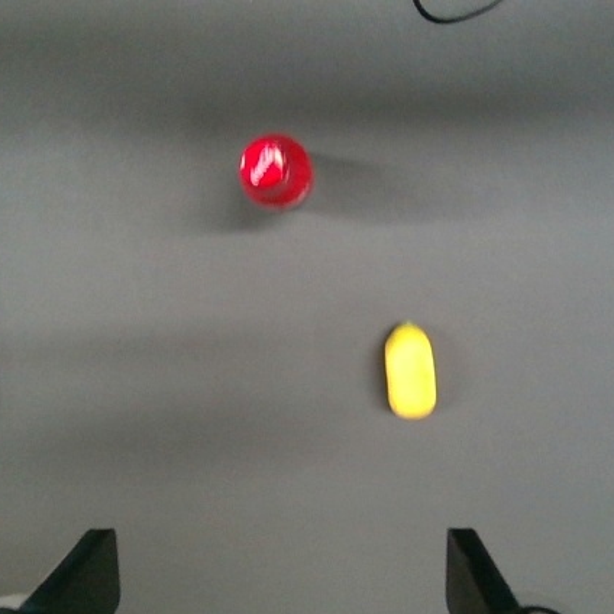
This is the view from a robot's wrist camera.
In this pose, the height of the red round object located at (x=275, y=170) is 6.9 inches.
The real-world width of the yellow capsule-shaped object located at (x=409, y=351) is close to 1.6 inches.
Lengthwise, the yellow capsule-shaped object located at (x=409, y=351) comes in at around 3.4 inches.
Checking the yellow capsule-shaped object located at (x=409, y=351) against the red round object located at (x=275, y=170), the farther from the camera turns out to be the yellow capsule-shaped object.
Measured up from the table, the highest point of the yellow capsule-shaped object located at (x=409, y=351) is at 1.9 inches.
